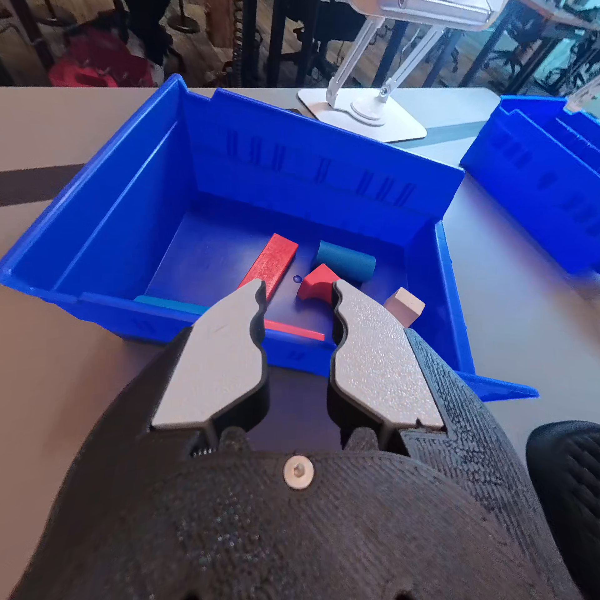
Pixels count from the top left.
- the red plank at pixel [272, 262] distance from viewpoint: 24.2 cm.
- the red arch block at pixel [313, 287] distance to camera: 23.1 cm.
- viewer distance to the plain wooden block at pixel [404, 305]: 23.0 cm.
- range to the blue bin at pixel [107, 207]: 16.2 cm.
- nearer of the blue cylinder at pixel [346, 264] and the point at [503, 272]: The blue cylinder at pixel [346, 264].
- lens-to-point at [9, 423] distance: 16.2 cm.
